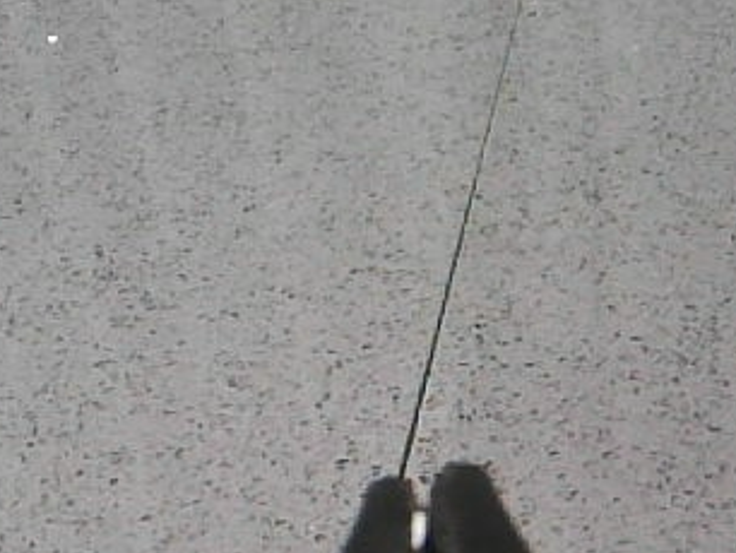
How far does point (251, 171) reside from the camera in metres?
0.432

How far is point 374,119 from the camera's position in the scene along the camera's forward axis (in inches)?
17.80

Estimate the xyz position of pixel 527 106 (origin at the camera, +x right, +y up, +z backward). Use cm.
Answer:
(6.2, 6.6, -45.3)

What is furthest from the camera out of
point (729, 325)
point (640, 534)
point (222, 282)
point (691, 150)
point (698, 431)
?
point (691, 150)

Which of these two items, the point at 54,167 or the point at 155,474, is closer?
the point at 155,474

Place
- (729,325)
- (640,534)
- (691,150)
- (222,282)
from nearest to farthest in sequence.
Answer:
1. (640,534)
2. (729,325)
3. (222,282)
4. (691,150)

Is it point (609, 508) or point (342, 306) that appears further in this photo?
point (342, 306)

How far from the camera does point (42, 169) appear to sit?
1.444 ft

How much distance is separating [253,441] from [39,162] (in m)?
0.161

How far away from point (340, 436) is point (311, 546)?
0.121 ft

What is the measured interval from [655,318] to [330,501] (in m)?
0.119

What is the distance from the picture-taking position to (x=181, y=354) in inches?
14.47

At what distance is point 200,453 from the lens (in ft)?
1.116

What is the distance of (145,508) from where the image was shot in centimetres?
32.8

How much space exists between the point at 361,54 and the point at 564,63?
0.272 feet

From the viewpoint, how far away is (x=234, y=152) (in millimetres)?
441

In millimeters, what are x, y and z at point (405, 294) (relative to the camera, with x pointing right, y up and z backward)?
(12, -6, -381)

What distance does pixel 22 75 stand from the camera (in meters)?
0.487

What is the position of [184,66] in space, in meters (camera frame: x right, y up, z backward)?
(-0.075, 0.086, -0.485)

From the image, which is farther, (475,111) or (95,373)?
(475,111)

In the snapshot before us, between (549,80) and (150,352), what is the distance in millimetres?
197

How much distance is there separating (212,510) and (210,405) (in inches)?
1.47

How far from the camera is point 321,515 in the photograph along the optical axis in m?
0.322
